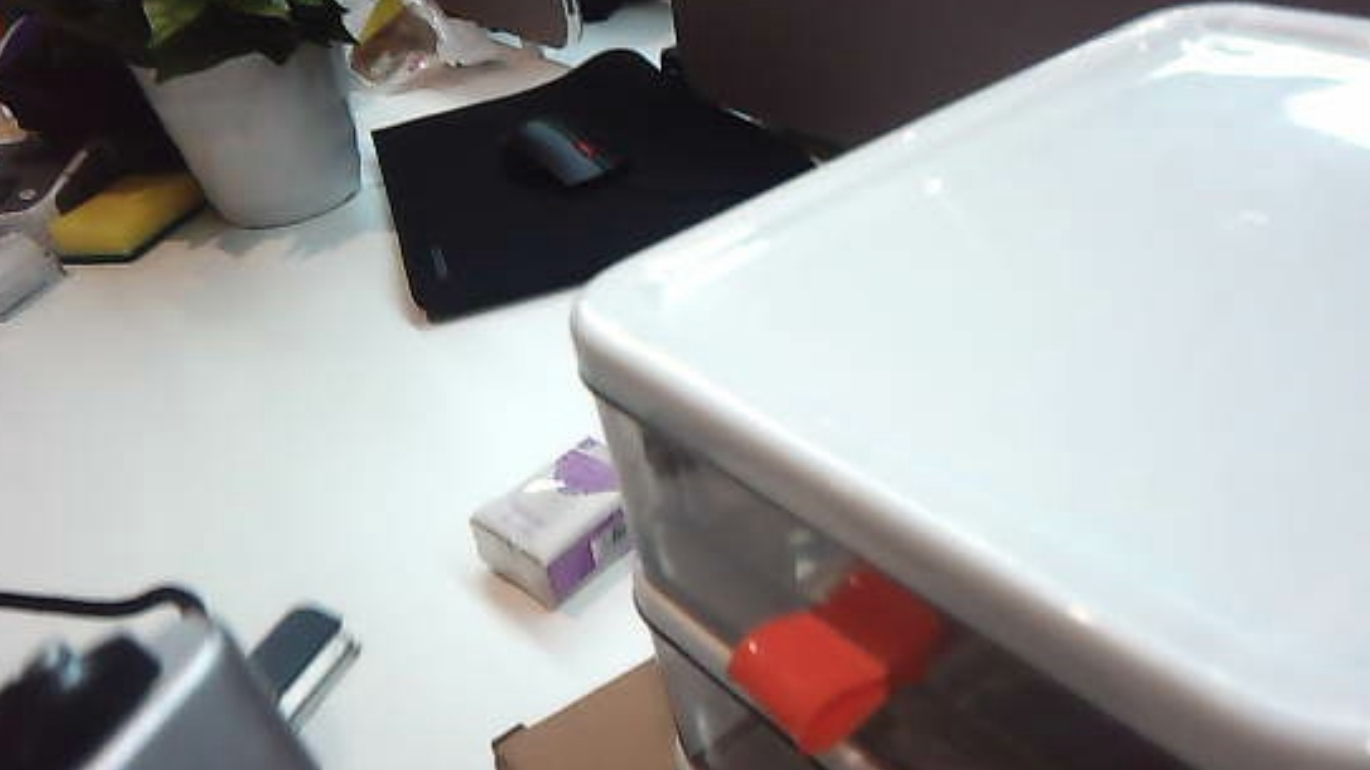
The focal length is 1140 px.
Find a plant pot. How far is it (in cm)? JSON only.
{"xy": [261, 130], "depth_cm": 86.8}
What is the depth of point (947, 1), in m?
0.680
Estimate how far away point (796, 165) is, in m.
0.829
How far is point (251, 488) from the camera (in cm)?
61.0
